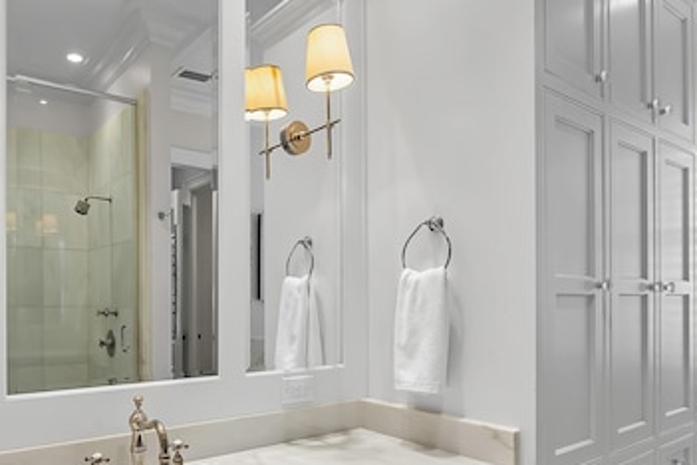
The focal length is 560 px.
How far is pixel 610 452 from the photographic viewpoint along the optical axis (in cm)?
187

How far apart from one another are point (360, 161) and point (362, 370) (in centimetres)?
72

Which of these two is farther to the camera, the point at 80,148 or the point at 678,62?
the point at 678,62

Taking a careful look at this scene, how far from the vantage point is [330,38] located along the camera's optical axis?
179 cm

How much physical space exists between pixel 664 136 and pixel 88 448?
2.15 meters

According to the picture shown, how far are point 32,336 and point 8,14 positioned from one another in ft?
2.56

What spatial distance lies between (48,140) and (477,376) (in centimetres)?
133

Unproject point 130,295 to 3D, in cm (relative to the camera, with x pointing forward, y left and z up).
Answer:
(145, 60, -17)

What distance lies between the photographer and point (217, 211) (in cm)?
164

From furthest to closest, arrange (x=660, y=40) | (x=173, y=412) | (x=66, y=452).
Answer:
(x=660, y=40) → (x=173, y=412) → (x=66, y=452)

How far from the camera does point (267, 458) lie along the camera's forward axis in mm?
1545

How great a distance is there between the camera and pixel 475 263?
1709 mm

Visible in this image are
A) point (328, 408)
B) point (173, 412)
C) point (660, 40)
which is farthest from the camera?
point (660, 40)

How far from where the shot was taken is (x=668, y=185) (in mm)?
2290

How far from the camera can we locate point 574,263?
1767 millimetres

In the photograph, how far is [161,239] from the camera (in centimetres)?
152

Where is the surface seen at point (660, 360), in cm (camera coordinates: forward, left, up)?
(217, -103, -45)

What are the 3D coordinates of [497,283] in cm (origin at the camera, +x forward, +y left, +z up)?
(166, -39, -14)

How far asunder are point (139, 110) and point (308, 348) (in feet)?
3.00

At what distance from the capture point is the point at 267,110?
178cm

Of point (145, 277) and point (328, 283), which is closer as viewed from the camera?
point (145, 277)

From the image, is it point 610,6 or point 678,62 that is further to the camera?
point 678,62

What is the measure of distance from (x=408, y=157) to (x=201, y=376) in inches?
37.3
